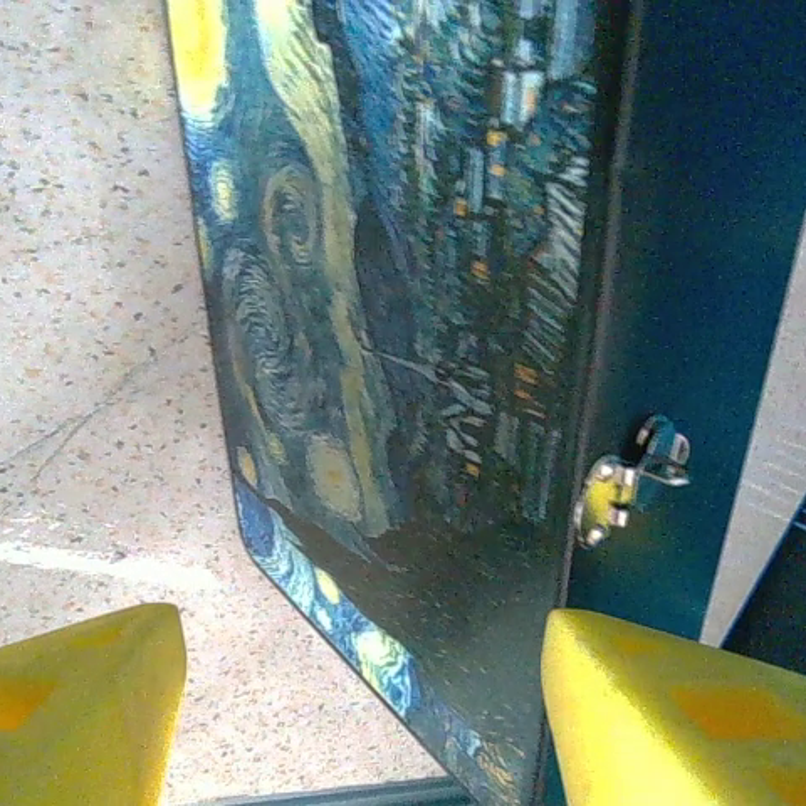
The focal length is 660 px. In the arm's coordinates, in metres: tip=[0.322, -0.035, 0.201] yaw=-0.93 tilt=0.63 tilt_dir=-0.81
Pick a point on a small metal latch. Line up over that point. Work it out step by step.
Small metal latch: pixel (630, 479)
Going straight down, the gripper lands at: (57, 330)
Gap right in the image ≈ 0.075 m
Gap up in the image ≈ -0.001 m
Image right, in the arm's axes = (cos(yaw), sin(yaw)) = (cos(-0.93), sin(-0.93)) = (0.598, -0.802)
Image up, in the arm's axes = (-sin(yaw), cos(yaw)) = (0.802, 0.598)
Move = gap right · image right + gap up · image up = 0.075 · (0.598, -0.802) + (-0.001) · (0.802, 0.598) = (0.044, -0.061) m
Target = tip + move = (0.322, -0.035) + (0.044, -0.061) = (0.366, -0.096) m
Distance to move = √(0.044² + (-0.061)²) = 0.075 m
Lined up before the move (within 0.02 m)? 0.075 ≥ 0.02, so no
